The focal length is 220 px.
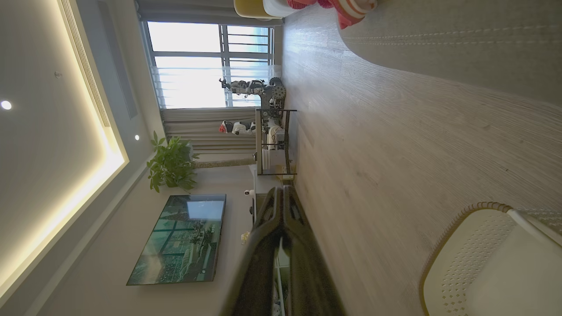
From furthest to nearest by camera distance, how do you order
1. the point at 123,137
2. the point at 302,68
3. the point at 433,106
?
1. the point at 123,137
2. the point at 302,68
3. the point at 433,106

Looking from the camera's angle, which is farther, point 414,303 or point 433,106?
point 414,303

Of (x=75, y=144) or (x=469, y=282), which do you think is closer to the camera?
(x=469, y=282)

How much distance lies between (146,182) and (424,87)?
392.3cm

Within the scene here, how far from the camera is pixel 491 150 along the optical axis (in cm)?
44.3

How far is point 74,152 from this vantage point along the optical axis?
8.838ft

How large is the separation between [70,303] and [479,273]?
10.268 ft

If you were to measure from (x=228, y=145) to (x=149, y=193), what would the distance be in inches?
57.17

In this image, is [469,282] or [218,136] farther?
[218,136]

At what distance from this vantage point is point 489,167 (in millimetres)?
446

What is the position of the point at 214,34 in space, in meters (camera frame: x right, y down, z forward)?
(-1.072, -2.009, 3.527)

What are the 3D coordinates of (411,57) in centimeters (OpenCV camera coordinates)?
(17.4, -13.3, 28.5)

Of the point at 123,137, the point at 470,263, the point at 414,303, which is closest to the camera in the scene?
the point at 470,263

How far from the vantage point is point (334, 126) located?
1.337m

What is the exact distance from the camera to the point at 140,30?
126.43 inches

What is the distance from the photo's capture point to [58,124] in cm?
247.7

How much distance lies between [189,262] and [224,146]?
82.03 inches

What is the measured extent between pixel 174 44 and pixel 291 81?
222.6 centimetres

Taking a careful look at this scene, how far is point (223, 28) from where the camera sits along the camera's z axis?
3.497 m

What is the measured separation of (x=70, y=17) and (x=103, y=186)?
6.855 ft

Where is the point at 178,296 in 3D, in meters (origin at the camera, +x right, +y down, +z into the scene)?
(-0.974, 1.333, 2.072)

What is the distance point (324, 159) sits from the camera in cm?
155.7

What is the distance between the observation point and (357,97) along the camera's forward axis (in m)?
1.026
